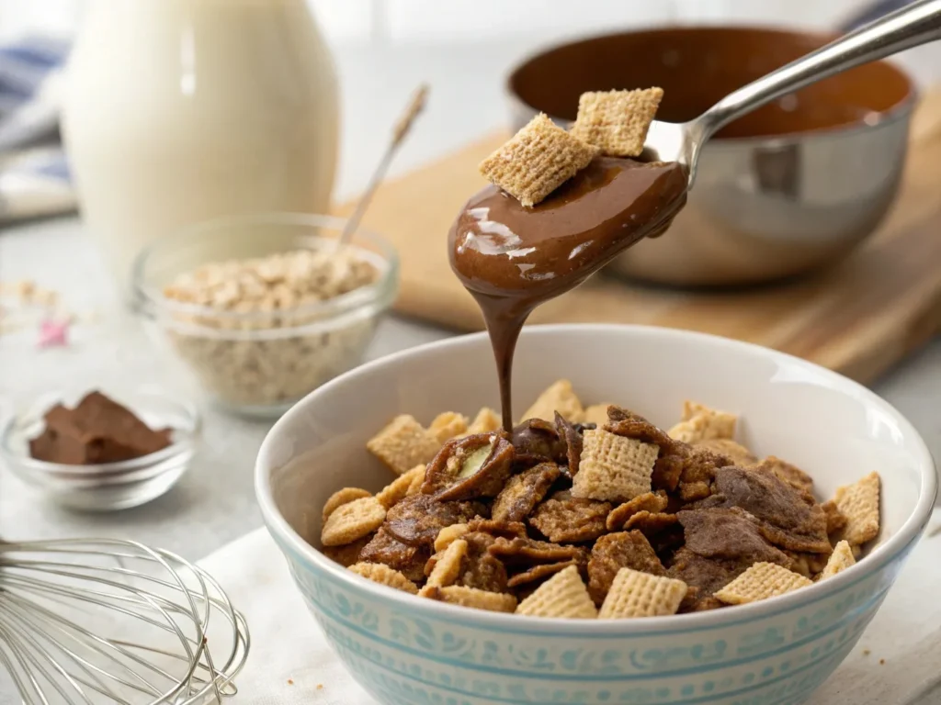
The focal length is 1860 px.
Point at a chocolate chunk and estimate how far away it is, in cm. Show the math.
Position in the image: (95, 433)
Endpoints: (29, 442), (170, 431)
Apparent size = √((170 - 29)² + (442 - 431)²) = 141 px
Real size ≈ 4.2 cm
Distance from the camera = focal length × real size / apparent size = 1860 × 4.2 / 141 = 55.4 cm
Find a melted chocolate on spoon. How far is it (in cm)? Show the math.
Position in the image: (555, 241)
Endpoints: (476, 298), (679, 164)
Apparent size = √((679 - 476)² + (298 - 164)²) = 243 px
Real size ≈ 5.9 cm
Distance from the camera = focal length × real size / apparent size = 1860 × 5.9 / 243 = 45.2 cm
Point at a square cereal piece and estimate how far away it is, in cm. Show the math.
Position in the image: (537, 161)
Endpoints: (488, 179), (590, 145)
Apparent size = √((590 - 488)² + (179 - 145)²) = 108 px
Real size ≈ 2.6 cm
Distance from the camera = focal length × real size / apparent size = 1860 × 2.6 / 108 = 44.8 cm
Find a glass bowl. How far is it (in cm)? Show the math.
Position in the image: (273, 334)
Endpoints: (138, 307), (388, 307)
Apparent size = 388 - 138 = 250 px
Real size ≈ 8.1 cm
Distance from the camera = focal length × real size / apparent size = 1860 × 8.1 / 250 = 60.3 cm
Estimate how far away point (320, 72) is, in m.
0.664
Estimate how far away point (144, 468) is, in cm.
54.7
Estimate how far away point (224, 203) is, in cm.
66.0
